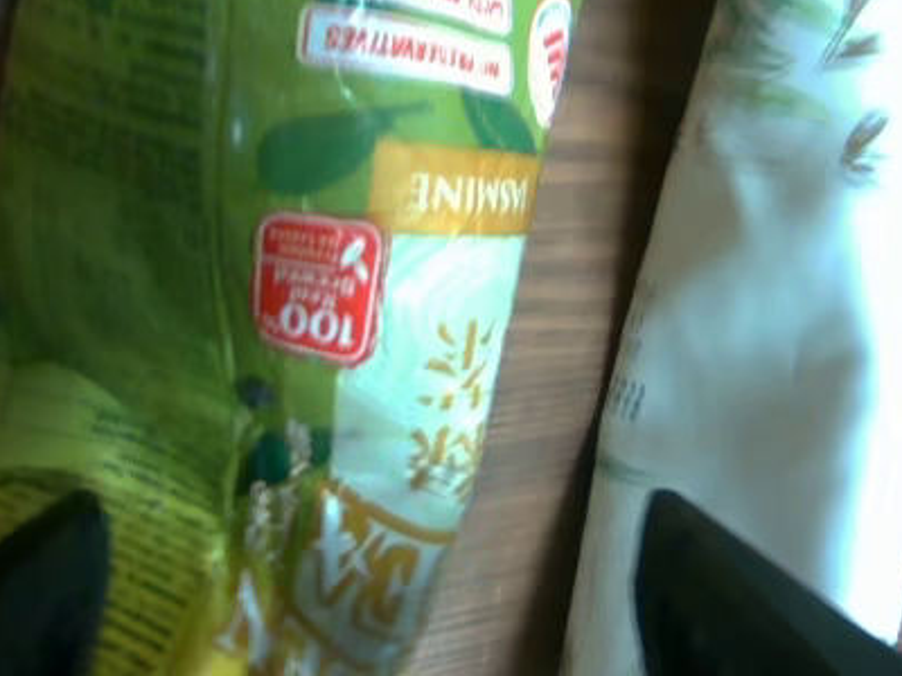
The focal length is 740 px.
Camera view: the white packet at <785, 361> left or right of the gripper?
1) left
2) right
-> 2)
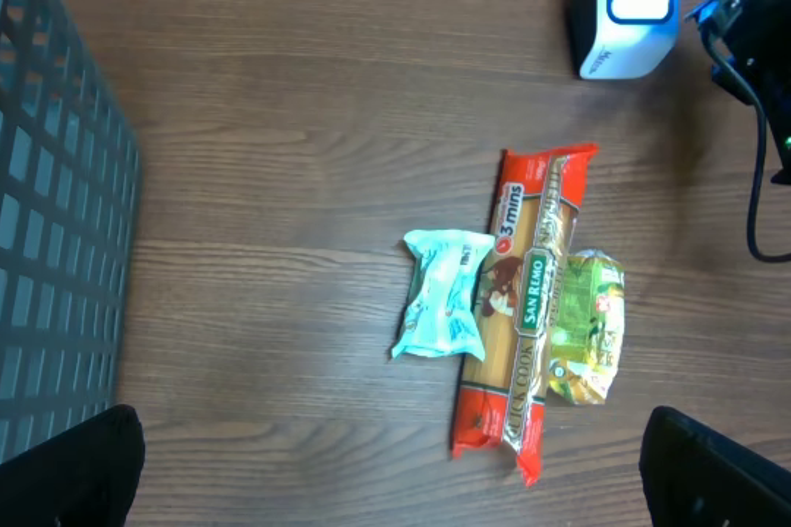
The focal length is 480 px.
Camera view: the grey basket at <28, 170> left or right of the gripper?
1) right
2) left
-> 2)
